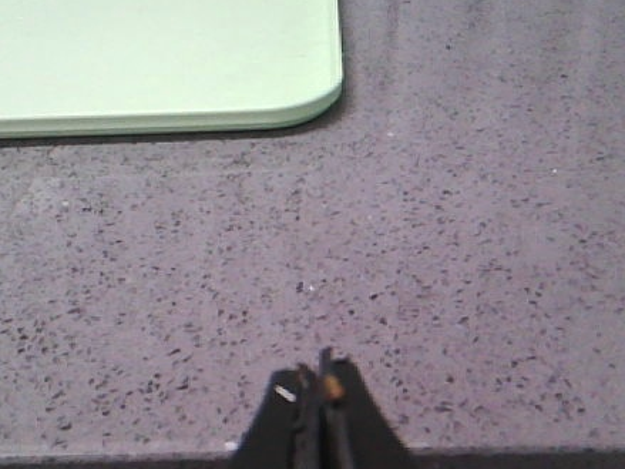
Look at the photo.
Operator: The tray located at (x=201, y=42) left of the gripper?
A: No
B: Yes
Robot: B
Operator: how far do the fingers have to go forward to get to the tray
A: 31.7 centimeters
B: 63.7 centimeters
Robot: A
